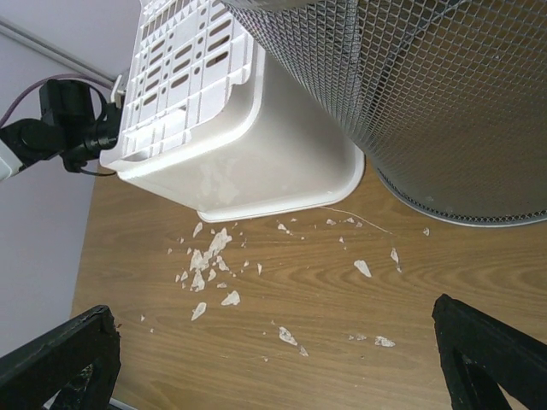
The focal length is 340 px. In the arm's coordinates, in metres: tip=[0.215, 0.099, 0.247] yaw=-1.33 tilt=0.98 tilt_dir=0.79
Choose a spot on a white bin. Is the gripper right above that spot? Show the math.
White bin: at (234, 143)
Going straight down, the gripper lands at: (456, 318)
Gap right in the image ≈ -0.116 m
Gap up in the image ≈ 0.142 m
Image right, in the arm's axes = (cos(yaw), sin(yaw)) = (cos(-1.33), sin(-1.33)) = (0.238, -0.971)
Image up, in the arm's axes = (-sin(yaw), cos(yaw)) = (0.971, 0.238)
Move = gap right × image right + gap up × image up = -0.116 × (0.238, -0.971) + 0.142 × (0.971, 0.238) = (0.110, 0.146) m
Goal = tip + move = (0.215, 0.099) + (0.110, 0.146) = (0.325, 0.245) m
Distance to move = √(0.110² + 0.146²) = 0.183 m
Lined up (within 0.02 m)? 0.183 ≥ 0.02, so no
